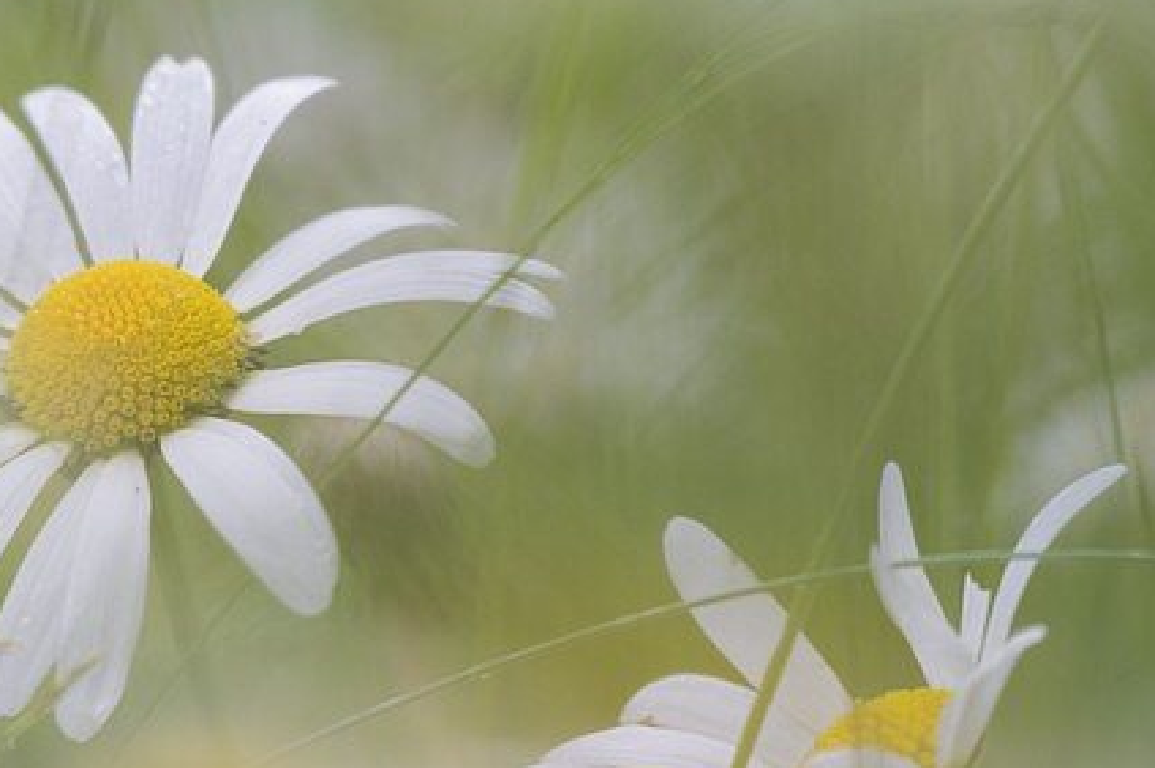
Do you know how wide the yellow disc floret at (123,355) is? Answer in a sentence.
The real width of the yellow disc floret at (123,355) is roughly 14 mm.

